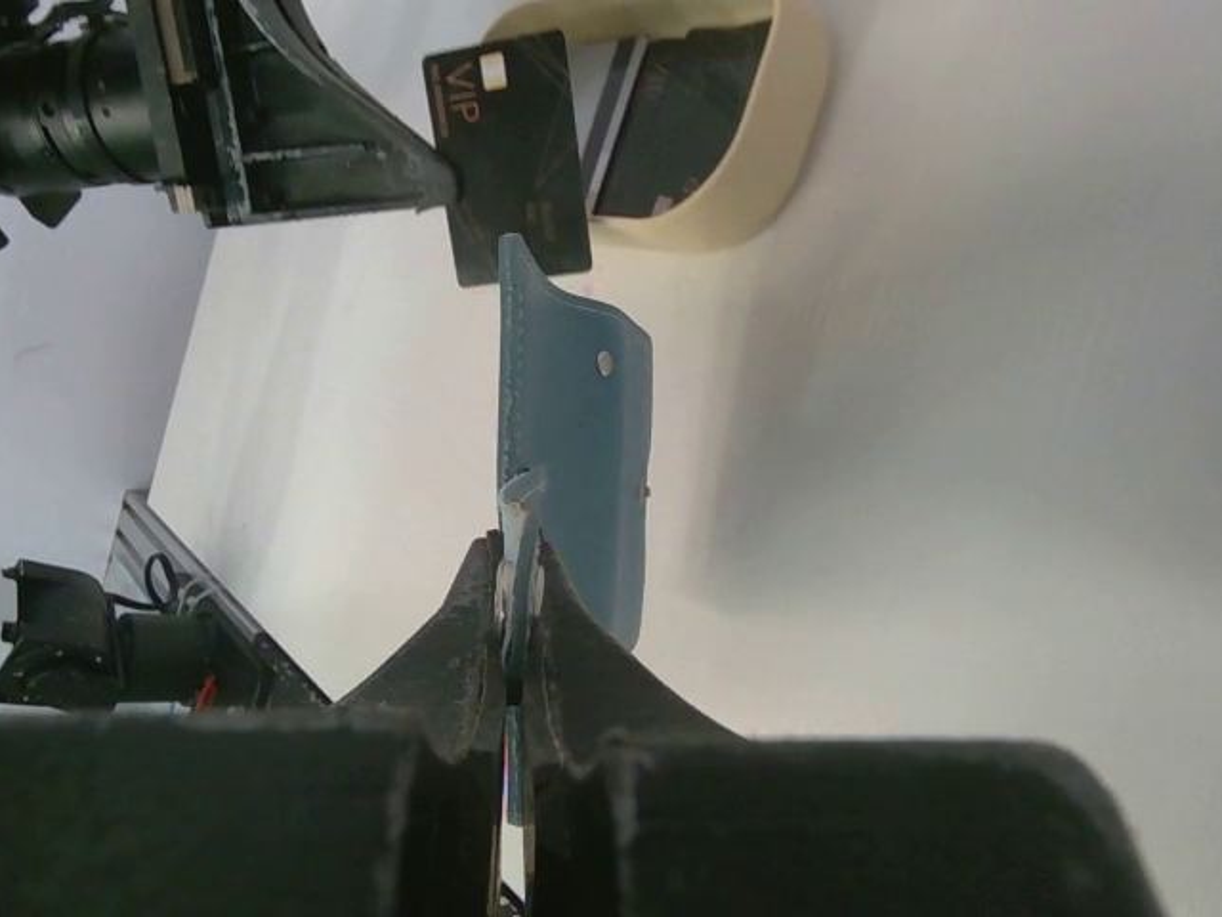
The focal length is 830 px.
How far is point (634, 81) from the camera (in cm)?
36.1
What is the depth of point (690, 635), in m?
0.30
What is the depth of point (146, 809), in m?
0.03
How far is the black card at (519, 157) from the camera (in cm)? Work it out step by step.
Physical size ≈ 4.8 cm
Edges: (451, 167), (578, 150)
Apparent size = sqrt((578 - 451)^2 + (167 - 150)^2) = 128 px
Depth = focal length * physical size / apparent size = 830 * 4.8 / 128 = 31.1 cm
